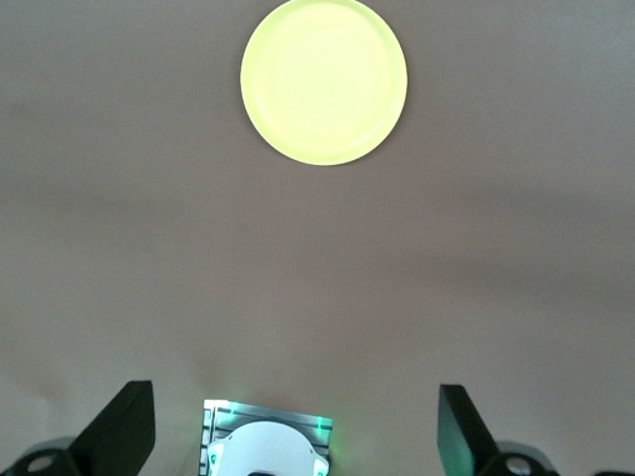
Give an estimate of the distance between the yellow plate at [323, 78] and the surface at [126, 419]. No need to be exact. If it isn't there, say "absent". 473 mm
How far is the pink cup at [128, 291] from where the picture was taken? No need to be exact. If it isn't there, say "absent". absent
